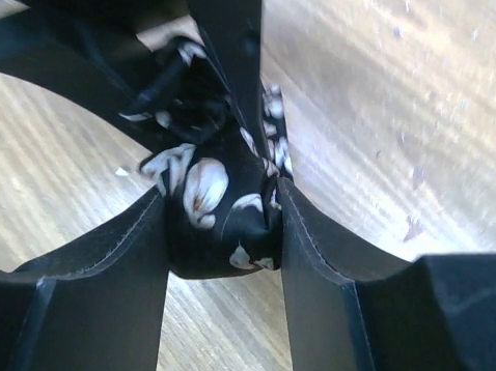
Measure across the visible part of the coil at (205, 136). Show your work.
True size ≈ 7.6 cm
Endpoints: (193, 40), (224, 275)
Size in the image = sqrt((224 - 193)^2 + (275 - 40)^2) = 237 px
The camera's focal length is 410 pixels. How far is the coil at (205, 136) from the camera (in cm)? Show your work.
Depth = focal length * true size / size in the image = 410 * 7.6 / 237 = 13.1 cm
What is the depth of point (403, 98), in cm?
24.3
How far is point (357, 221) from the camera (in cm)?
22.8
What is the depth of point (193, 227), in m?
0.129
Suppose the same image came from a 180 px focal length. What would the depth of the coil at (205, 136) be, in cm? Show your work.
Depth = focal length * true size / size in the image = 180 * 7.6 / 237 = 5.8 cm
